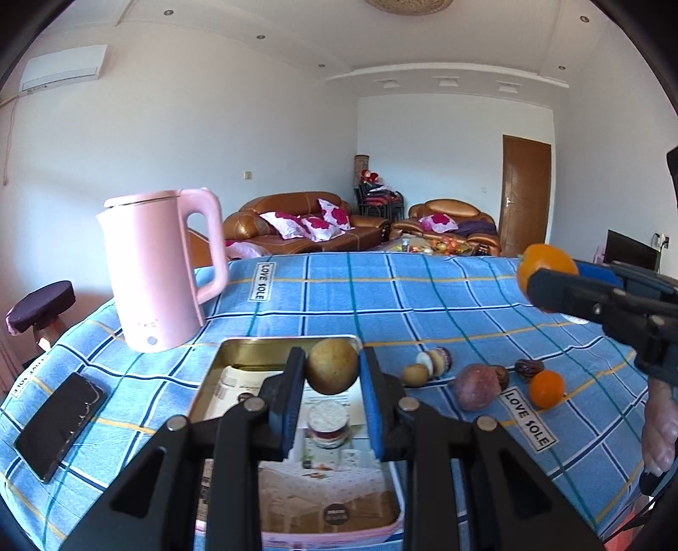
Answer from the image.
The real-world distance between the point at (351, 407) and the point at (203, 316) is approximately twenty-eight centimetres.
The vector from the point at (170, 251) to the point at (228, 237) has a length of two hundred twenty-eight centimetres.
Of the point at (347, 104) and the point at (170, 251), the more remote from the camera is the point at (347, 104).
